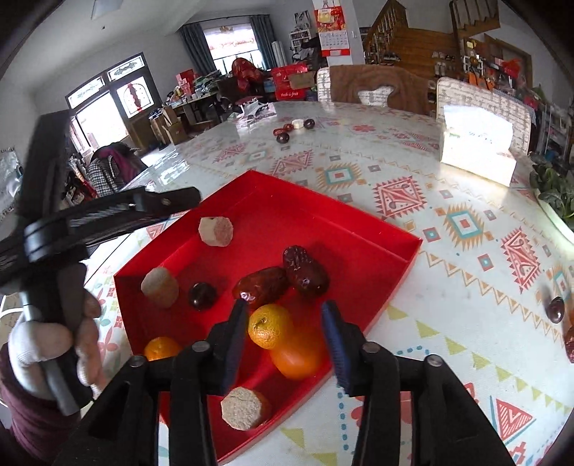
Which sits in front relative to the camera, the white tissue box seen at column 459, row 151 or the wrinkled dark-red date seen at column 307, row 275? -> wrinkled dark-red date
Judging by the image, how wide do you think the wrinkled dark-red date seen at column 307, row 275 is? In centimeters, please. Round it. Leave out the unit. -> 3
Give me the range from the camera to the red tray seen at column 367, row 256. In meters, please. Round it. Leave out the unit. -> 0.19
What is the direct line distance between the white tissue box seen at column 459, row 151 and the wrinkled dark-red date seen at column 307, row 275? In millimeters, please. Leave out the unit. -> 314
